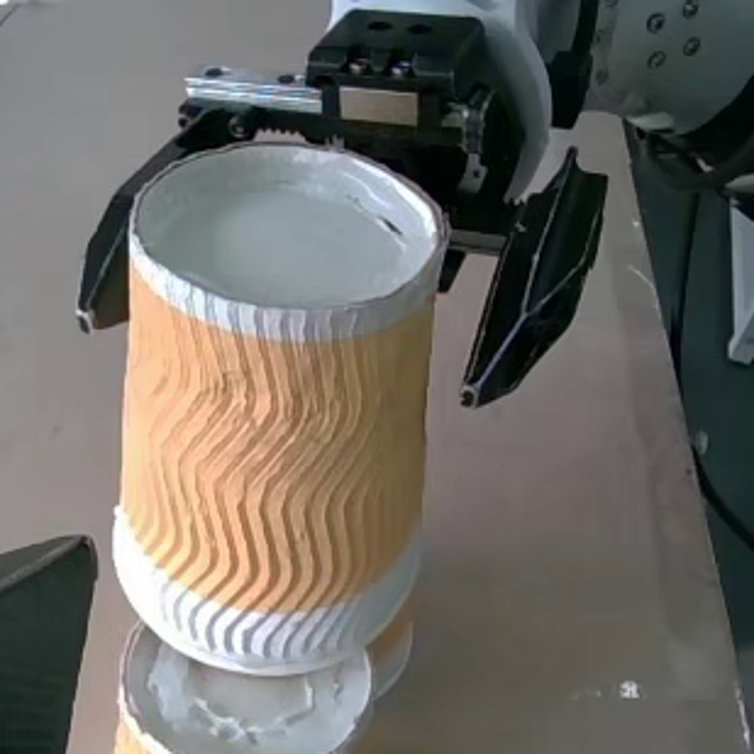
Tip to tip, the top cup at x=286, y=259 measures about ten centimetres.
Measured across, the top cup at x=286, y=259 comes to five centimetres.
